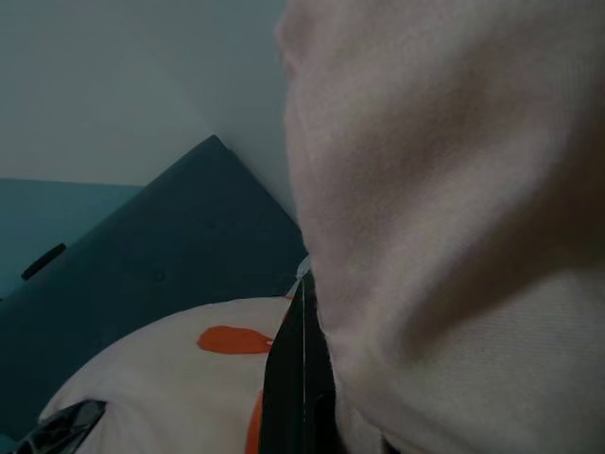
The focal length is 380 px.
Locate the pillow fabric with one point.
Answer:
(454,218)

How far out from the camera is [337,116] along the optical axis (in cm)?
6.2

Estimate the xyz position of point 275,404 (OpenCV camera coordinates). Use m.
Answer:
(-0.005, 0.034, 0.071)

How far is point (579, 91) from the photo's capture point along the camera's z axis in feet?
0.18

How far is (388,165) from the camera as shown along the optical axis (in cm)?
6.0

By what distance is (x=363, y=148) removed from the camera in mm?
61

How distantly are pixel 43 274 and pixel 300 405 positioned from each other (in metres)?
0.99

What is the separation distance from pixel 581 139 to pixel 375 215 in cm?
3.0

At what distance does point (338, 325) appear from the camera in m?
0.07

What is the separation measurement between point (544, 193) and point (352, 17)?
39mm

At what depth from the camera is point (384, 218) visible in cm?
6.2

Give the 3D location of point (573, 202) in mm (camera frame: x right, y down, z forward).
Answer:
(38, -3, 53)

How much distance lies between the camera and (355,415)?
2.72 inches

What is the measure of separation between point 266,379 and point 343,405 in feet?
0.05

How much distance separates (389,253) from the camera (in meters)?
0.06
